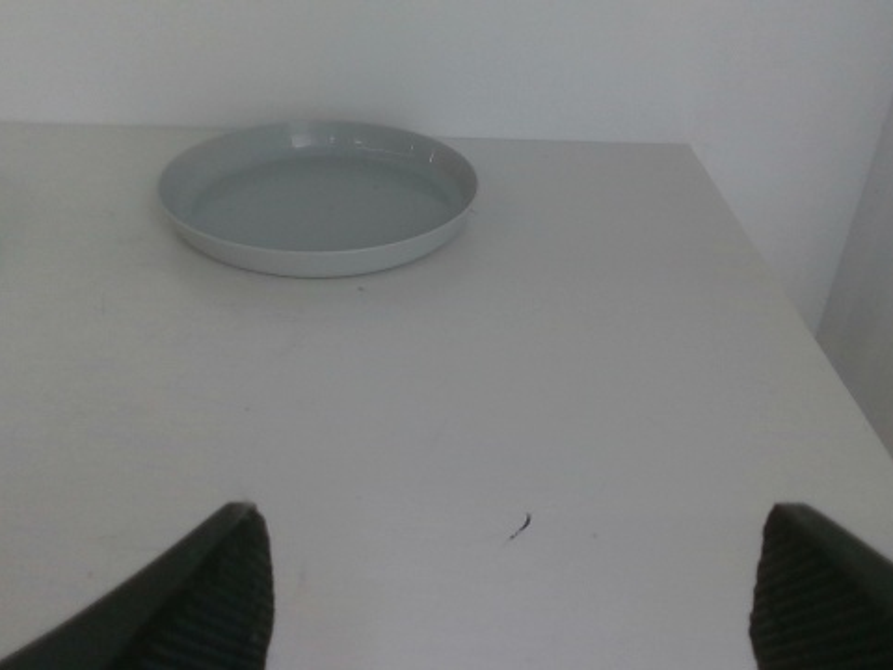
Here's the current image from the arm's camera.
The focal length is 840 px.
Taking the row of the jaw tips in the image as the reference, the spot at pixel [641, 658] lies below it.
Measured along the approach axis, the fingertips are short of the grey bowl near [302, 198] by 41.9 centimeters.
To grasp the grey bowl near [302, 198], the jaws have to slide left.
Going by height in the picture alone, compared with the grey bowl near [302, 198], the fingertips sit lower.
